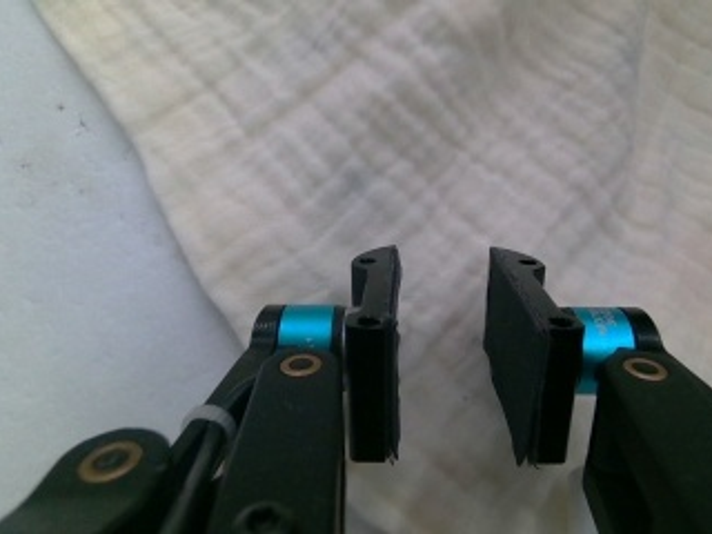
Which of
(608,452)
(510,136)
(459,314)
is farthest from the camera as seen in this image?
(510,136)

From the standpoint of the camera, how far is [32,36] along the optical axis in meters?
0.152

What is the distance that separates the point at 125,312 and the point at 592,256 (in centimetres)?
11.4

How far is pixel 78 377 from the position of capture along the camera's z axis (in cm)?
10.9

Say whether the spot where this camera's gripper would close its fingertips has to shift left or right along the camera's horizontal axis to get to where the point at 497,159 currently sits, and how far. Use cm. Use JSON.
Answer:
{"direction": "right", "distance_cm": 2.0}

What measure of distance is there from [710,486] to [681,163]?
115mm

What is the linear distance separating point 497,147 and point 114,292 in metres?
0.105

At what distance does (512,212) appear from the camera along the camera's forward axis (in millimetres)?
125

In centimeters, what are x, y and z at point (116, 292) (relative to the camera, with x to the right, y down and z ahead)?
(-5.5, 0.6, 11.7)

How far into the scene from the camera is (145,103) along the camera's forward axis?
5.55 inches

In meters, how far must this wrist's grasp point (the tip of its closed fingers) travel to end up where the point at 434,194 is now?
0.031

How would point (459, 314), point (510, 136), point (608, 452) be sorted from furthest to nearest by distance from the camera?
point (510, 136), point (459, 314), point (608, 452)

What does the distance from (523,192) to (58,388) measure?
0.120 meters

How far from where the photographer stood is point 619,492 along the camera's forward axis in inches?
2.57

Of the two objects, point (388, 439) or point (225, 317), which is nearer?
point (388, 439)

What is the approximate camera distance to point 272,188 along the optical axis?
12.9cm

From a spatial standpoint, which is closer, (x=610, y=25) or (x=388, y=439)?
(x=388, y=439)

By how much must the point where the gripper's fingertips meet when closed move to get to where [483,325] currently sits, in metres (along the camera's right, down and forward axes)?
(0.011, 0.006, 0.000)

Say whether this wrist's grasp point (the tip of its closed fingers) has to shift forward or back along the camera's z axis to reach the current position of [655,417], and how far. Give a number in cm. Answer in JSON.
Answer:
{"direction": "back", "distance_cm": 5.6}

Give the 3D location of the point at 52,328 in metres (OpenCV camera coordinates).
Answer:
(-0.068, 0.014, 0.114)

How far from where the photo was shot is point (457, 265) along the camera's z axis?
0.119 meters

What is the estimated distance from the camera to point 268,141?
5.32 inches

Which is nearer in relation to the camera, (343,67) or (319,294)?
(319,294)

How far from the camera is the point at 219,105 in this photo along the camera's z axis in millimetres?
140

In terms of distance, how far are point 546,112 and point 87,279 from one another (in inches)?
5.14

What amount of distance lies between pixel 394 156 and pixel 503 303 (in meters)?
0.063

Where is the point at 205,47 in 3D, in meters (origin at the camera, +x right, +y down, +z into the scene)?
(-0.045, -0.066, 0.150)
